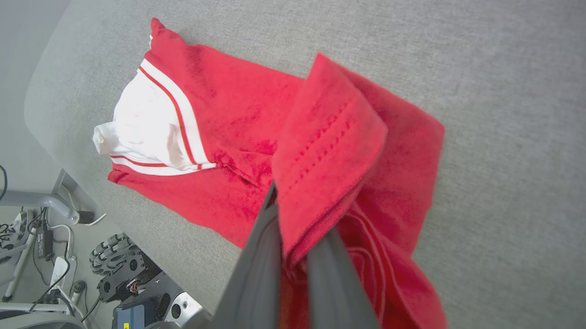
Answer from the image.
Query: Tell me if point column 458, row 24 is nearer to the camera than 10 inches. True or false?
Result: True
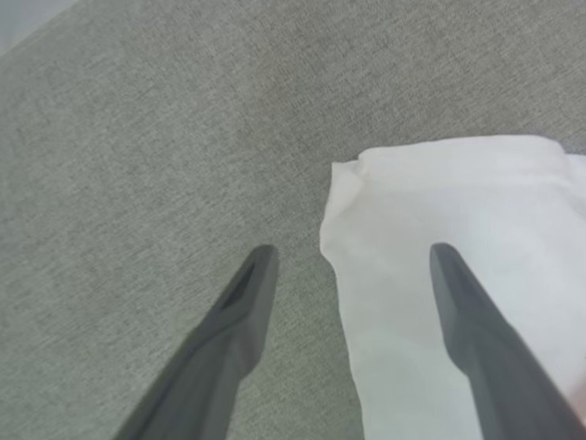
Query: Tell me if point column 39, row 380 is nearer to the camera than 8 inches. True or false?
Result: True
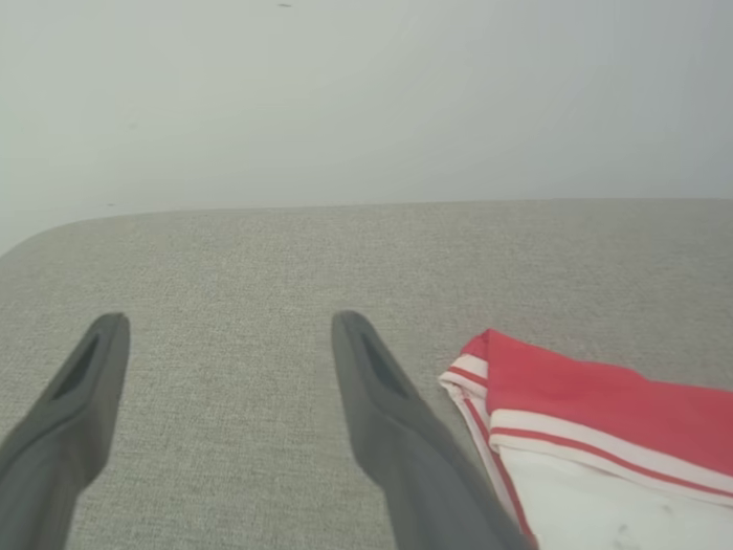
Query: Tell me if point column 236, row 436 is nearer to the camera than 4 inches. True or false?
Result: False
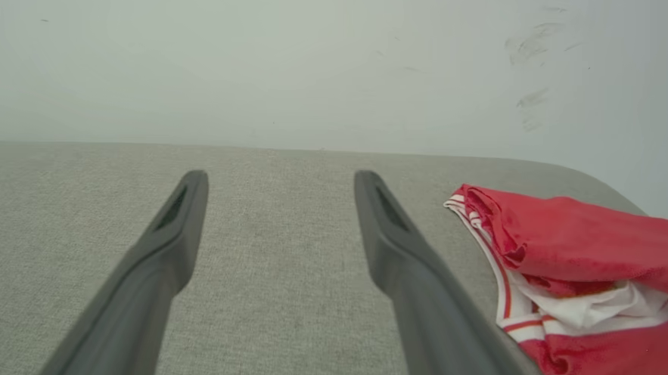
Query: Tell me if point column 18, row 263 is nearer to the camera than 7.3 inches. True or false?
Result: False
